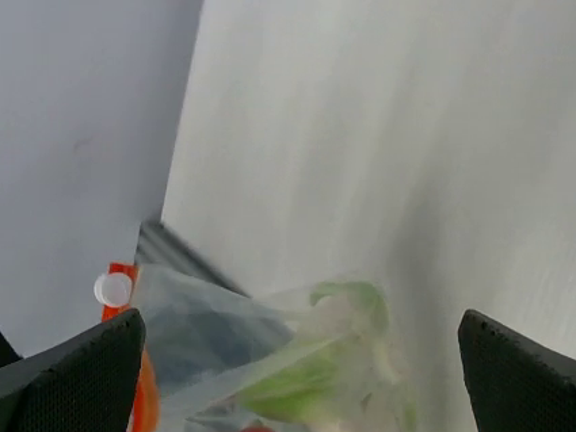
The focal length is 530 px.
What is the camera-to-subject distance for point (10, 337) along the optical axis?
0.84 metres

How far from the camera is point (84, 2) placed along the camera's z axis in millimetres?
735

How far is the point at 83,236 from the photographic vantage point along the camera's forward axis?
2.798 ft

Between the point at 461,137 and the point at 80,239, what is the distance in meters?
0.65

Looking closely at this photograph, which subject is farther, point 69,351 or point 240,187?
point 240,187

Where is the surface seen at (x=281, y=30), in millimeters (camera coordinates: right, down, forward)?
(-7, -202, 594)

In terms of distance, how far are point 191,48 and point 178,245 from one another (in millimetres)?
309

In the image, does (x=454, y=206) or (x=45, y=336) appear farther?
(x=45, y=336)

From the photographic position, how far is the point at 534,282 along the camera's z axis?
363 mm

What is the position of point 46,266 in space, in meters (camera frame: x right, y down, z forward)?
(-0.378, 0.079, 0.835)

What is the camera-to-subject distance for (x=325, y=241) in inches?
20.98

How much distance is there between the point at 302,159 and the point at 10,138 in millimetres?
437

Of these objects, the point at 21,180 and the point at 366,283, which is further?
the point at 21,180

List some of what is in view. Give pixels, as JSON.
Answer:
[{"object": "food", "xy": [297, 378]}]

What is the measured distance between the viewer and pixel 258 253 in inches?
24.60

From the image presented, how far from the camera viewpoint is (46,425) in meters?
0.09

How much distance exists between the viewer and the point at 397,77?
18.30 inches

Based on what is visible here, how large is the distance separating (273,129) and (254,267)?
0.16 meters
